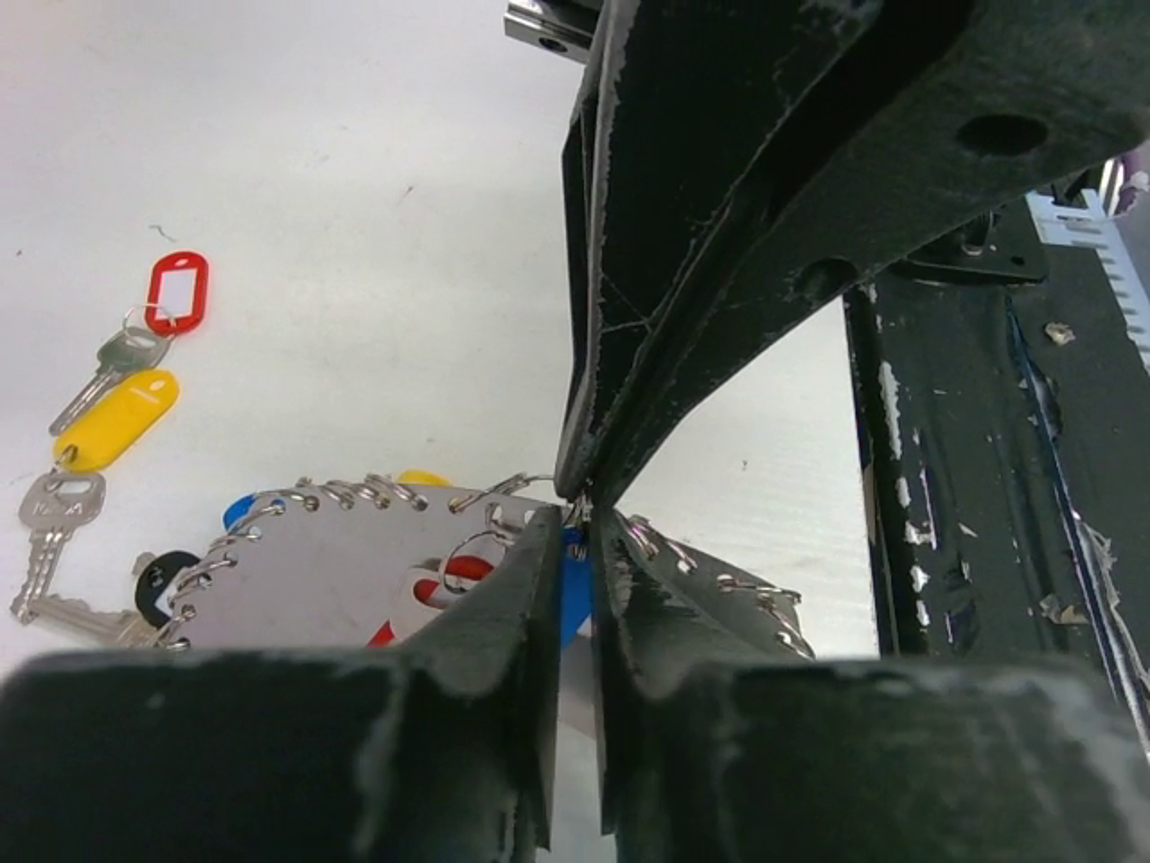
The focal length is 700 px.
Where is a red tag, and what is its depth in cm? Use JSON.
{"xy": [176, 292], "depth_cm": 29.0}
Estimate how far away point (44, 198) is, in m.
0.320
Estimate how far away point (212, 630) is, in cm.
16.9
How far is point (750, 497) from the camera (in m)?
0.253
